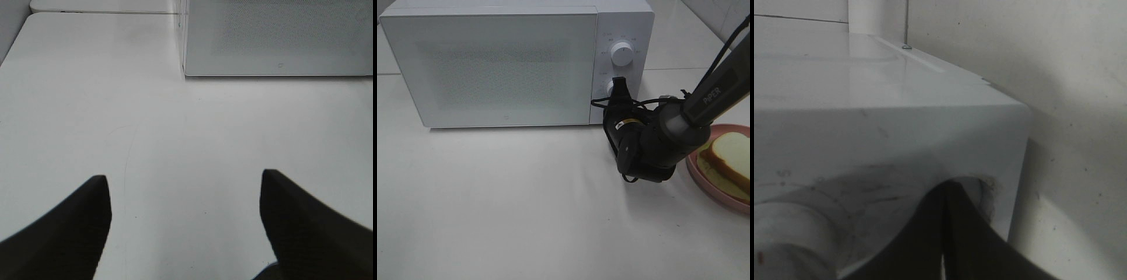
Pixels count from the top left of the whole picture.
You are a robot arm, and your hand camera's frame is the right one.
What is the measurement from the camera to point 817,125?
93 millimetres

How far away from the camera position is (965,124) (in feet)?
0.364

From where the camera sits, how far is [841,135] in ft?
0.315

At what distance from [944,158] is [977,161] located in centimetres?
1.3

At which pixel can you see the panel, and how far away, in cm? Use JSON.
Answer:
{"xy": [889, 129], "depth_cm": 10.1}

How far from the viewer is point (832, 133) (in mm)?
95

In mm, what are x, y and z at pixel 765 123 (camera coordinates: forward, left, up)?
(88, 43, 4)

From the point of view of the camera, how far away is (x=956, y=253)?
3.05 inches

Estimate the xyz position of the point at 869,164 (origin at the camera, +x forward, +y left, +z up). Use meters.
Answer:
(0.102, 0.021, -0.007)

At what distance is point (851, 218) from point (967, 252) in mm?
45

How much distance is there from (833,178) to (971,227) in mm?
41

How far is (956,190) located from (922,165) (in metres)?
0.014

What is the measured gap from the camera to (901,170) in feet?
0.351

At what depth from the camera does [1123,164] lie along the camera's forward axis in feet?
0.338

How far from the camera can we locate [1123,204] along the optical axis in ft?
0.342
